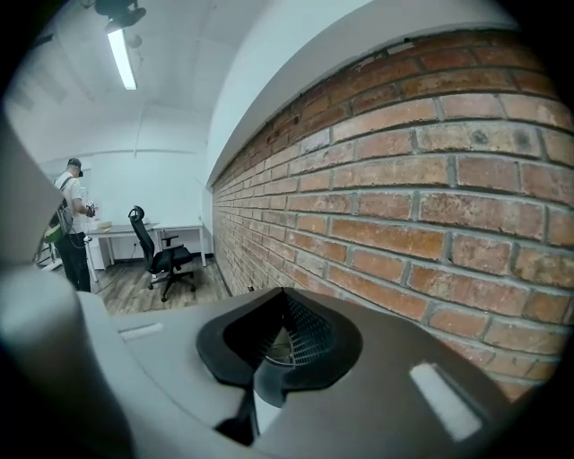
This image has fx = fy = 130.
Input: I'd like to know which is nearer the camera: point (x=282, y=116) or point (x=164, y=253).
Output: point (x=282, y=116)
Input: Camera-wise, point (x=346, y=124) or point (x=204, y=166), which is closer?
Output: point (x=346, y=124)
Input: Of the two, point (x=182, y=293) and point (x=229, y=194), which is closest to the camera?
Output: point (x=229, y=194)
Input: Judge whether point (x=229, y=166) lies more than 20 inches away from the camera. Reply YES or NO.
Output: YES
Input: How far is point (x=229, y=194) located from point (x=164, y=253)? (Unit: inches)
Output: 47.9 inches
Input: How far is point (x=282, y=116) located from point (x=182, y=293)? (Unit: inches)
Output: 78.7 inches
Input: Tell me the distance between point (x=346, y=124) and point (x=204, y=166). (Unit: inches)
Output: 111.0 inches
